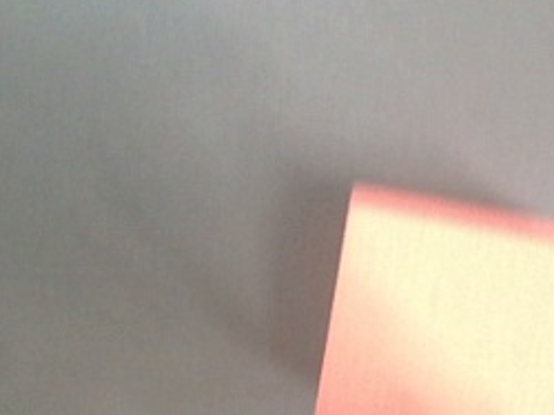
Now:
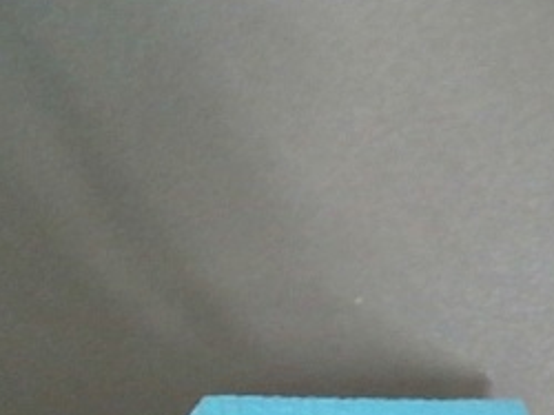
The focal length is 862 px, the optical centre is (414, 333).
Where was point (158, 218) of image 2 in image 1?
out of view
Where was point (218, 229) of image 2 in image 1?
out of view
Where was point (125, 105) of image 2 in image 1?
out of view
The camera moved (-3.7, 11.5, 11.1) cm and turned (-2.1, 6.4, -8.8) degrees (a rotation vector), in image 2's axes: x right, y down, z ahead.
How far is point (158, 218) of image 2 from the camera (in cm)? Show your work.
Match in image 1: out of view, so can't triangulate
Estimated depth ≈ 15.4 cm
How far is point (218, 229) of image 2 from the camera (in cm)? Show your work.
Match in image 1: out of view, so can't triangulate
Estimated depth ≈ 15.5 cm
